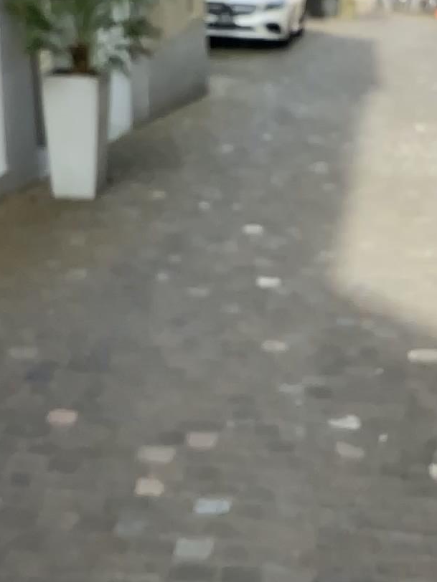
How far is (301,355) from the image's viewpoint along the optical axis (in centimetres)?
419

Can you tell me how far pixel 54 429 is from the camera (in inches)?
141

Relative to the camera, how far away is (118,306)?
4.62 m

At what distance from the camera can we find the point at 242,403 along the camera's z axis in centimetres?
379

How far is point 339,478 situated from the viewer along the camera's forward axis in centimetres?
331

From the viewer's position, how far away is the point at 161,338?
430cm
